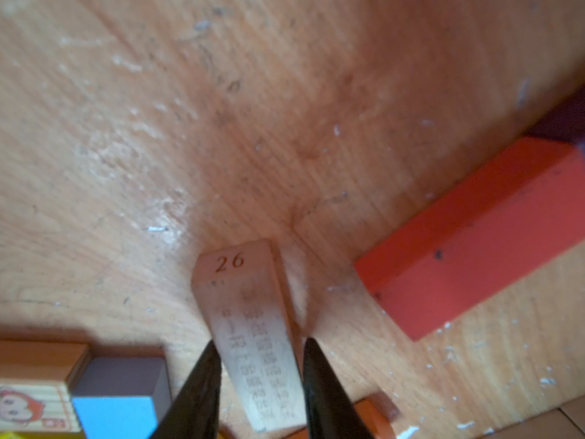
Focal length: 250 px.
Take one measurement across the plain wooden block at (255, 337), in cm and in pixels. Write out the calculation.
Actual size ~ 2.5 cm
Opposite edges: (216, 347), (289, 330)
Size in the image = sqrt((289 - 216)**2 + (347 - 330)**2) = 75 px
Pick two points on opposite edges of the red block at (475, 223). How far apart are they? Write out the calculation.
Actual size ~ 3.3 cm
Opposite edges: (453, 189), (514, 281)
Size in the image = sqrt((514 - 453)**2 + (281 - 189)**2) = 110 px
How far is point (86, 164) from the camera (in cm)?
7.0
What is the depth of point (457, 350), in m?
0.109
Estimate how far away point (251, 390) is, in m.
0.088
